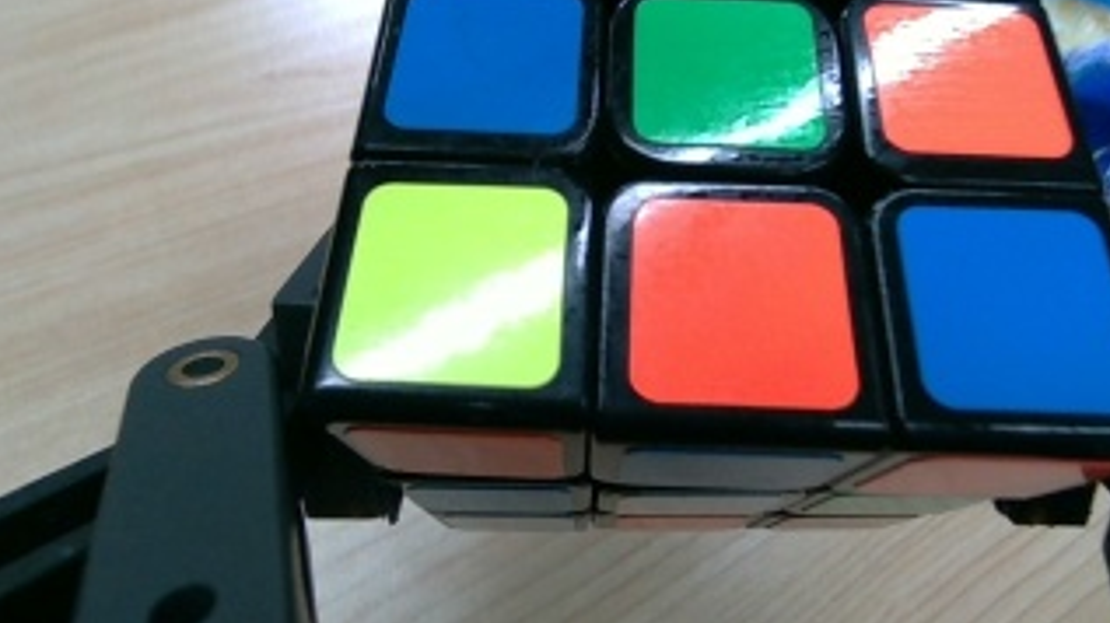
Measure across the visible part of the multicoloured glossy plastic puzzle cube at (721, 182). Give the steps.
Real size ≈ 6.8 cm
Edges: (348, 182), (1094, 182)
Size in the image = 1094 - 348 = 746 px
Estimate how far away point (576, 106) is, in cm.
7.2
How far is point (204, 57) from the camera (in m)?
0.225
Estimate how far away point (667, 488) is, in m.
0.075
